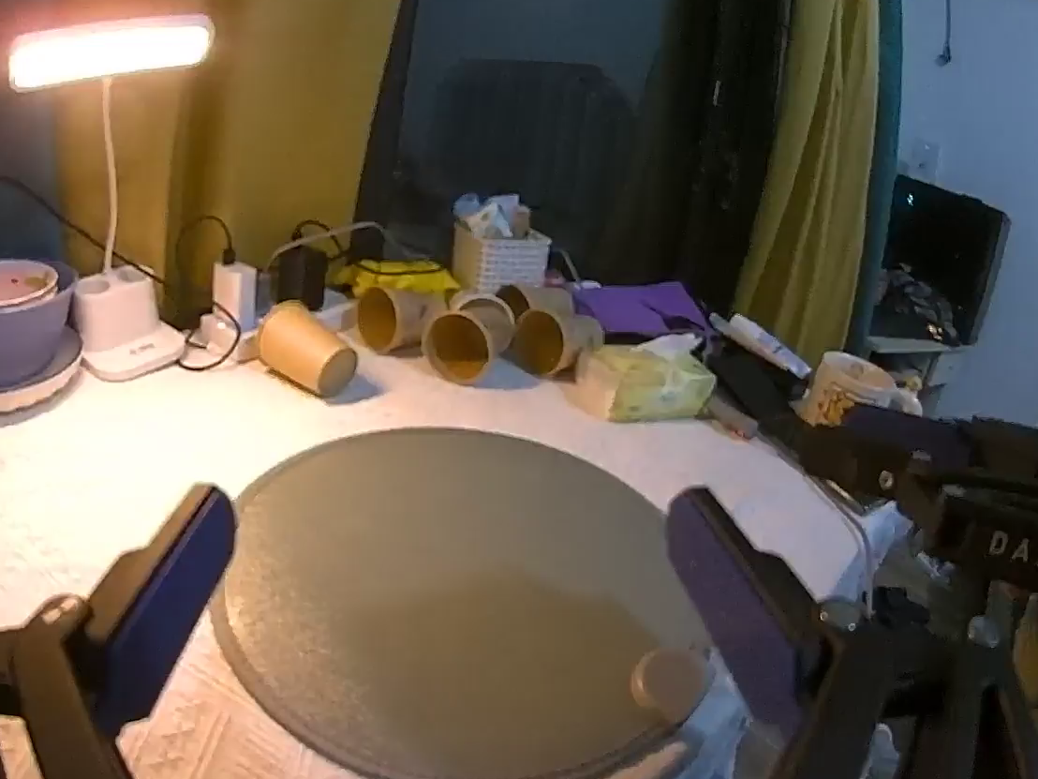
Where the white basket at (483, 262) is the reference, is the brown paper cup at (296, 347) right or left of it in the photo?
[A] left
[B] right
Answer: A
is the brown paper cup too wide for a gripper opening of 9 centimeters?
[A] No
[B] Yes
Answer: A
